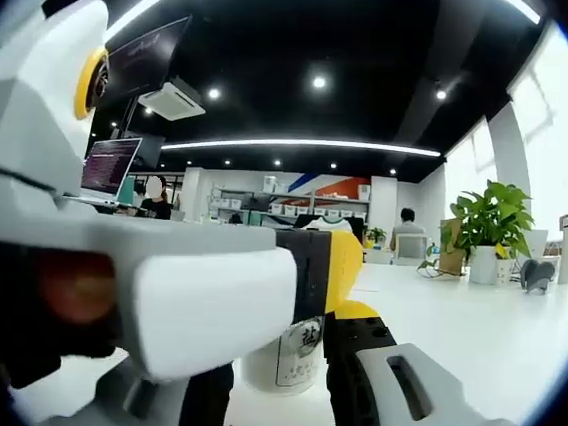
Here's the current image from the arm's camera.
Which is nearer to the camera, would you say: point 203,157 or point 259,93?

Point 259,93

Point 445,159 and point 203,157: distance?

5.81 metres

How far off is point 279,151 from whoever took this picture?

4.76 metres

